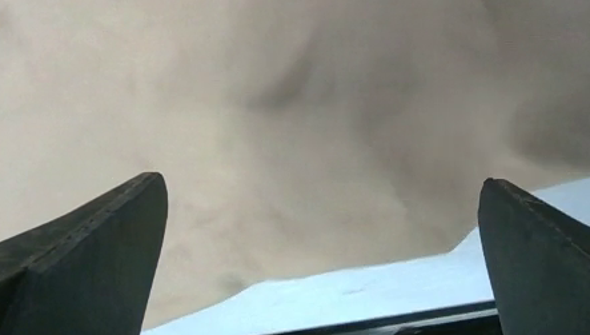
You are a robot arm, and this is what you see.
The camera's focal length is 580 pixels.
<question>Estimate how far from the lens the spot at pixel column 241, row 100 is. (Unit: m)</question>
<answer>0.170 meters.</answer>
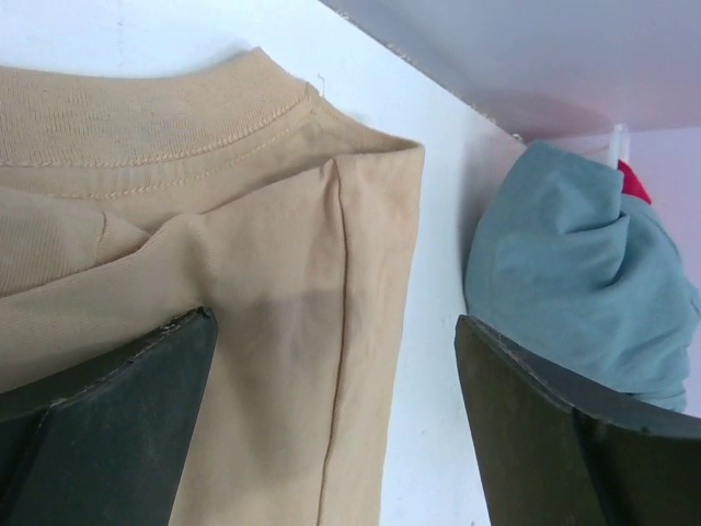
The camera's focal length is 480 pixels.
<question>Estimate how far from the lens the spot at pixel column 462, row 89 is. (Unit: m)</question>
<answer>0.364 meters.</answer>
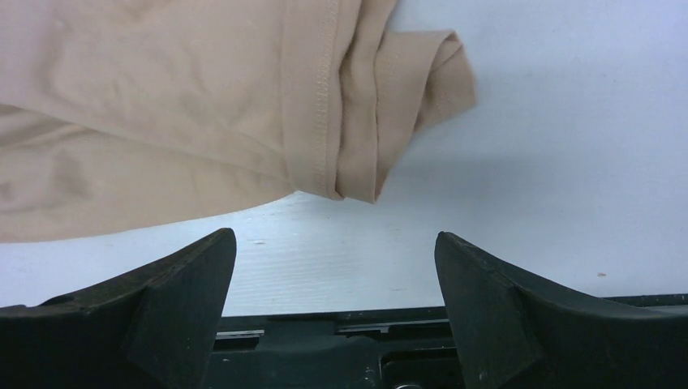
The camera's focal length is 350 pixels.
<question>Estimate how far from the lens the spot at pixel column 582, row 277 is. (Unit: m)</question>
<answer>0.225 meters.</answer>
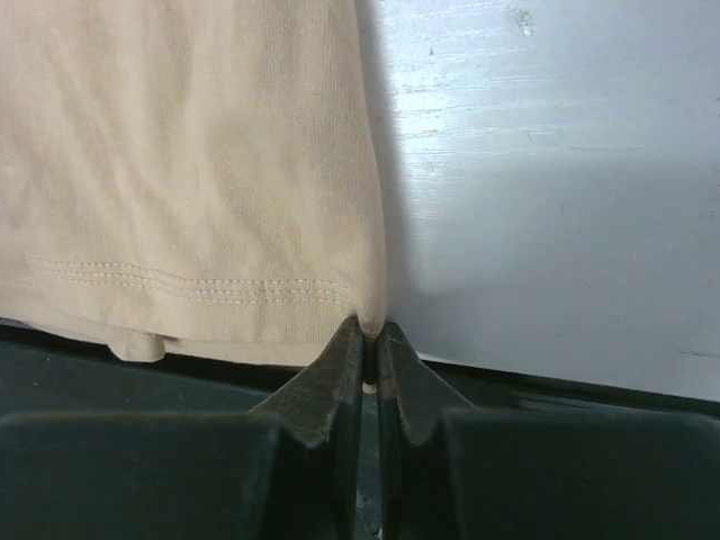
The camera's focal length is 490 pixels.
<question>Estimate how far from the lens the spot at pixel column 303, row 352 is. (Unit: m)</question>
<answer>0.153 meters.</answer>
